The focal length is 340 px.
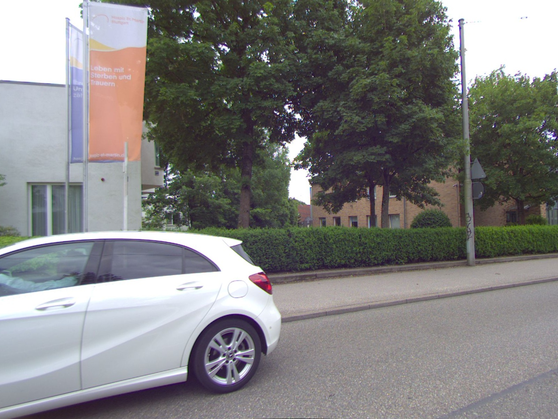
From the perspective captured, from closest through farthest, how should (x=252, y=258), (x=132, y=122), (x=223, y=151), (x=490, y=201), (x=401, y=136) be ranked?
(x=252, y=258), (x=132, y=122), (x=401, y=136), (x=223, y=151), (x=490, y=201)

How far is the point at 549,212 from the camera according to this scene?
26.6 metres

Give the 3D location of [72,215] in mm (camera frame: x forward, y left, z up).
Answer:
(16422, 9491, -254)

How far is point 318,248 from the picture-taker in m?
10.0

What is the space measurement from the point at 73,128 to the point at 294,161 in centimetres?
1172

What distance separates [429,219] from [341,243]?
1413 centimetres

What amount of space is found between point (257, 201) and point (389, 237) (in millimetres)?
27456

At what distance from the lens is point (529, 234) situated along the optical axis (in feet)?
50.3

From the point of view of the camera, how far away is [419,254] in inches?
475

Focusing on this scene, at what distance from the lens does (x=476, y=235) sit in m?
13.5

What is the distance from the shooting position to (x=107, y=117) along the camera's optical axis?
890cm

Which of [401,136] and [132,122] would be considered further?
[401,136]

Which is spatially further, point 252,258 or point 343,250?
point 343,250

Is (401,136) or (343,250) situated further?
(401,136)

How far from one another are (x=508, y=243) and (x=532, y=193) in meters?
11.6

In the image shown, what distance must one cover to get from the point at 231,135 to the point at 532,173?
2182cm

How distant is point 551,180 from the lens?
62.0 ft

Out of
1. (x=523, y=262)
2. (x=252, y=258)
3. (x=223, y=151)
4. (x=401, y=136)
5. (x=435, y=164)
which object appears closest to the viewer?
(x=252, y=258)

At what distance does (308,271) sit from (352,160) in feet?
12.7

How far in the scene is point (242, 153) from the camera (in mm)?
13874

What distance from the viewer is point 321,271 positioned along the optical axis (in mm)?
9817

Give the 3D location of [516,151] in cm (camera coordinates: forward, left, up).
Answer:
(1874, -1344, 318)

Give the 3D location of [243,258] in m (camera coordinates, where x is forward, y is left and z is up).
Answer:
(3.47, 0.35, -0.47)
